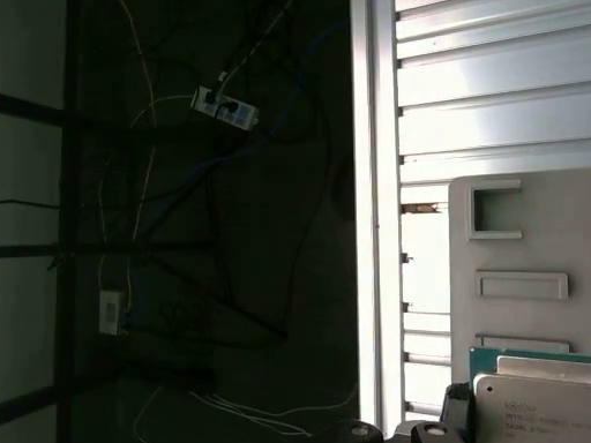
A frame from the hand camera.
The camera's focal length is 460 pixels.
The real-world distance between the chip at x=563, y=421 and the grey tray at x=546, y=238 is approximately 22 centimetres.
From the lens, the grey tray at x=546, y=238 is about 31 centimetres away.
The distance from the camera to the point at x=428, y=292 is 33 centimetres.
